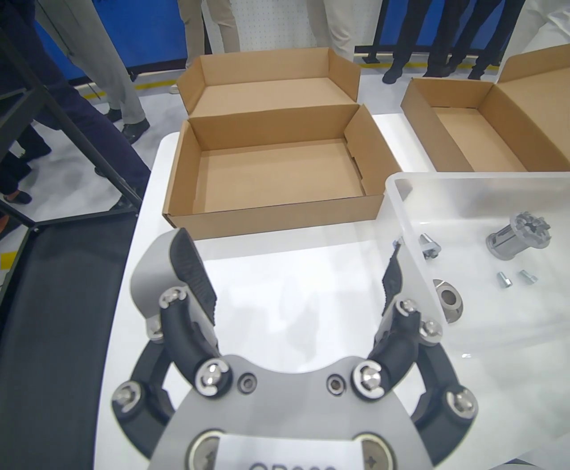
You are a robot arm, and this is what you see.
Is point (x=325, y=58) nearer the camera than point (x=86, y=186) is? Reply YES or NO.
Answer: YES
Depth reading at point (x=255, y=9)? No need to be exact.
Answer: approx. 138 cm
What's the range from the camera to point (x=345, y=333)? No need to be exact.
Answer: approx. 25 cm
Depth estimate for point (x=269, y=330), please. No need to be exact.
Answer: approx. 26 cm
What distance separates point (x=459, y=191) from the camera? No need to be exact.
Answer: approx. 28 cm
